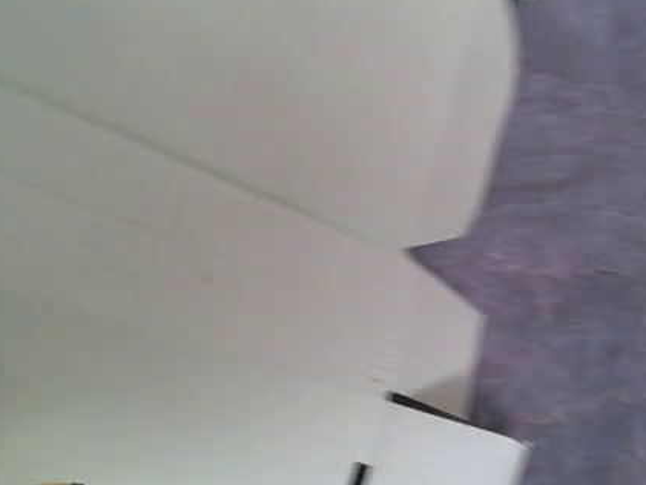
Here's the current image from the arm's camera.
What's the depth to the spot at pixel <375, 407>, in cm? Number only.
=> 18.2
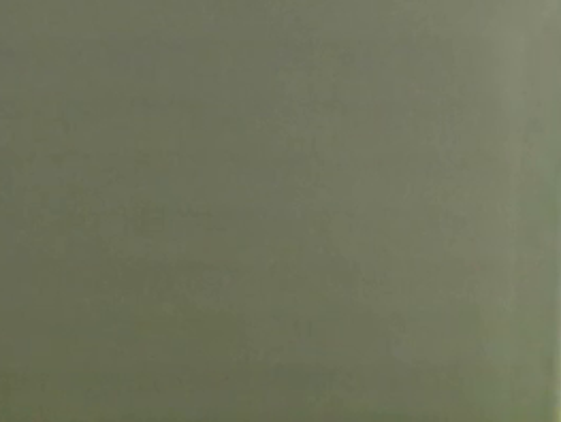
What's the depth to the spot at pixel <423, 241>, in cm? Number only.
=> 5.8
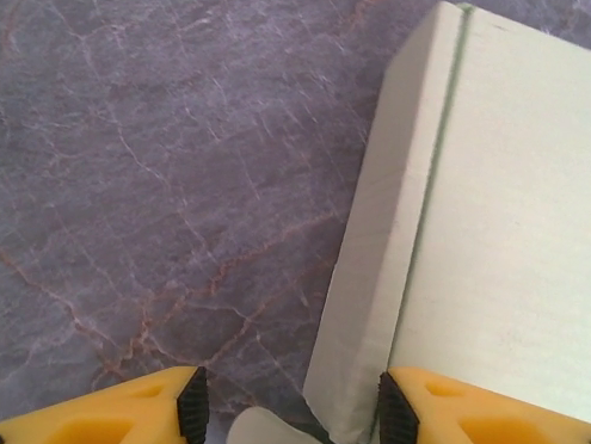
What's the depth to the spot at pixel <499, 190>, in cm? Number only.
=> 10.5
